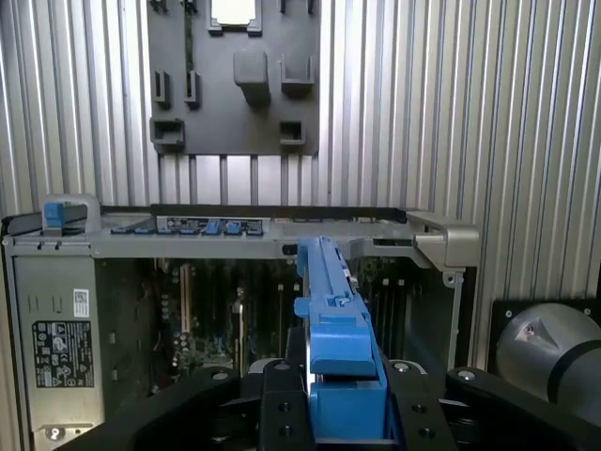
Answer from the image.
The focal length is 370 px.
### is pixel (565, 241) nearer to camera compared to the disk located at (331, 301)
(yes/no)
No

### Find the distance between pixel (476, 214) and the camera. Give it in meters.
Around 0.511 meters

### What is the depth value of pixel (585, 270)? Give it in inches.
Around 21.2 inches

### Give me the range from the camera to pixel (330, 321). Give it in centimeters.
Around 12.0 centimeters

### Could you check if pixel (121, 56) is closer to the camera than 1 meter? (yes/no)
Yes

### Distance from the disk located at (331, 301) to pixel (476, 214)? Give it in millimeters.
Around 440 millimeters

